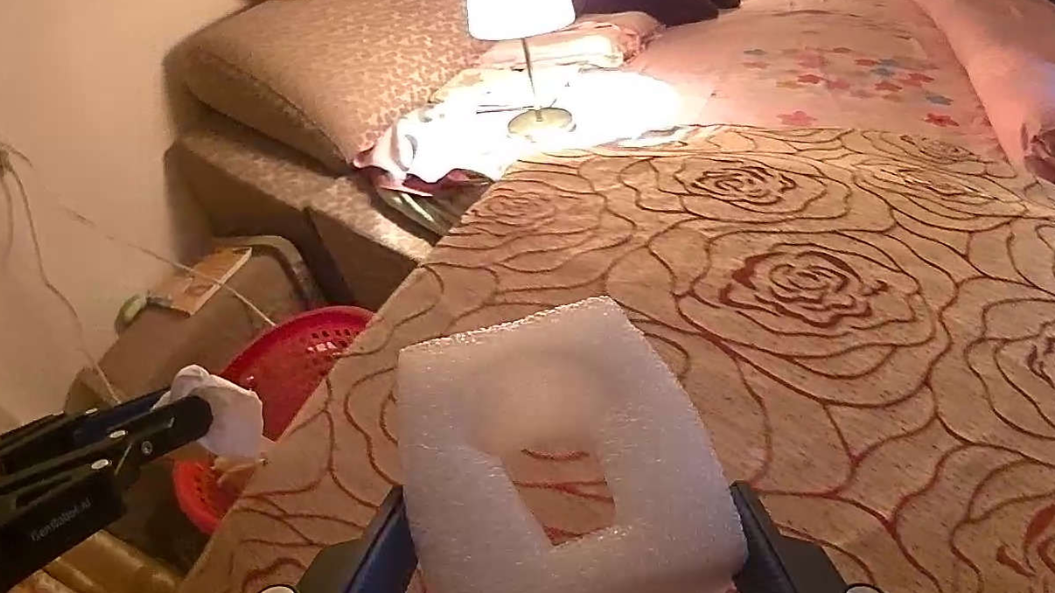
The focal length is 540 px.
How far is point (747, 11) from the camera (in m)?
1.271
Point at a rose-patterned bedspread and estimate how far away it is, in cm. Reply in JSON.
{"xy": [961, 380], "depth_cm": 17.8}
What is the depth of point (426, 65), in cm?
101.5
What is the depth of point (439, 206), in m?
0.836
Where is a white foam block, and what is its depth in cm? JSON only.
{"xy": [568, 375], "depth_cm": 12.3}
